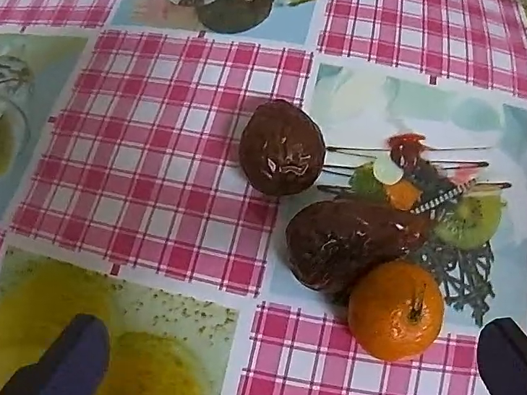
Question: Rotate the picture 90 degrees anticlockwise: which edge, top or bottom, is the round orange @ (x=396, y=303) now closer to?
Answer: top

Question: If this photo were printed on thin paper and viewed from the back against a light, which side would the round orange @ (x=396, y=303) be on, left or right?
Answer: left

